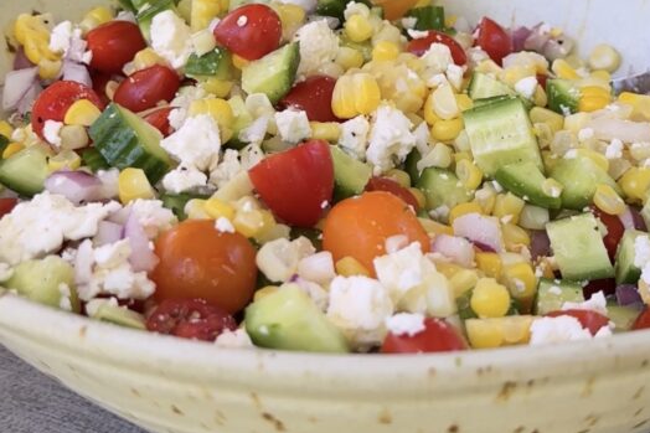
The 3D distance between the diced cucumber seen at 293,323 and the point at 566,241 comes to 10.9 centimetres.
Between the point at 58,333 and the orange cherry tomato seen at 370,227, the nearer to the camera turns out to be the point at 58,333.
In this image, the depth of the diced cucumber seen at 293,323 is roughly 42.0 centimetres.
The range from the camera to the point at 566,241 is 50.3 centimetres.
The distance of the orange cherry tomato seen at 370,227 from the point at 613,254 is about 7.7 centimetres.
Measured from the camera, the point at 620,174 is 54.2 centimetres away.
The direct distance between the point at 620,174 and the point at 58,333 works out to 20.0 centimetres.
